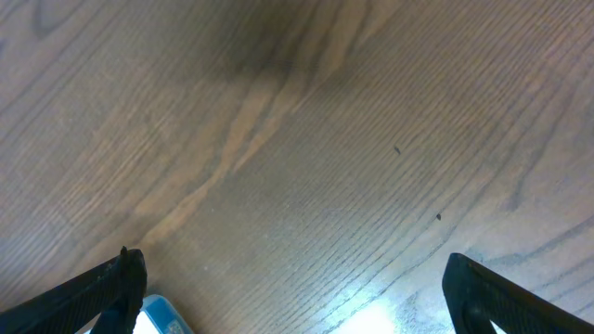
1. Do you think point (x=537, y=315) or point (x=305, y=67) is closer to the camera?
Point (x=537, y=315)
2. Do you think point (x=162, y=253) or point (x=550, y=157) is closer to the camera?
Point (x=550, y=157)
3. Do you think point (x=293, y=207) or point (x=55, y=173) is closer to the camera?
Point (x=293, y=207)
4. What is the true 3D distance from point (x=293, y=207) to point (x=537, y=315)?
8.3 in
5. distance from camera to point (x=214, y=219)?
11.0 in
